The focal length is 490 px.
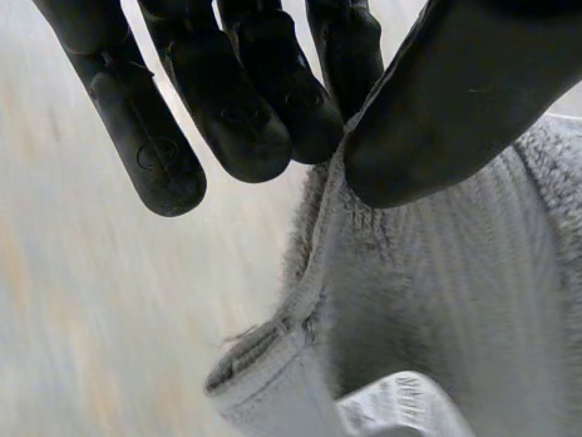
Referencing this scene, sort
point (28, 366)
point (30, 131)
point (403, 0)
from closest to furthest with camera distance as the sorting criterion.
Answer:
point (28, 366) < point (30, 131) < point (403, 0)

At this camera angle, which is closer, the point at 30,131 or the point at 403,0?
the point at 30,131

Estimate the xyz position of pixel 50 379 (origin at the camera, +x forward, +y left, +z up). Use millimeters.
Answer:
(467, 221, -149)

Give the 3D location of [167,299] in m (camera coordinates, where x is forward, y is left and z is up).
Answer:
(0.509, 0.125, -0.082)

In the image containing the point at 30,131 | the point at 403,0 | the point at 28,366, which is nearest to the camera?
the point at 28,366

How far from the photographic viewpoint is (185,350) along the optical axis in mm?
493

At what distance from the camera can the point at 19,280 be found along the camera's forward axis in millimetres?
496

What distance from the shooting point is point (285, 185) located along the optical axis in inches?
22.72

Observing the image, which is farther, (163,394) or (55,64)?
(55,64)

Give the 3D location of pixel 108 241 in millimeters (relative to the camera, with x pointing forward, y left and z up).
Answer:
(522, 189, -24)

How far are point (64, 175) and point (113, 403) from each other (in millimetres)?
245

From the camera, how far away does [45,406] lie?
18.03 inches

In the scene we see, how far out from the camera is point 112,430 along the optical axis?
0.458 metres

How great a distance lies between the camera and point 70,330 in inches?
19.10

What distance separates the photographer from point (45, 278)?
1.642 feet

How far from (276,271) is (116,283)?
0.164 m

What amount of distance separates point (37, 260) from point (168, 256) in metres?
0.128

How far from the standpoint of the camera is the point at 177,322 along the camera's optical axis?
19.80 inches

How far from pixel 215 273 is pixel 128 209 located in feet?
0.384

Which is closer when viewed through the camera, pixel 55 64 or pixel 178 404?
pixel 178 404

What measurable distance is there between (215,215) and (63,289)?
167 mm

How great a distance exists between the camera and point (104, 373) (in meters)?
0.475

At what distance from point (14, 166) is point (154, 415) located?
0.986 feet
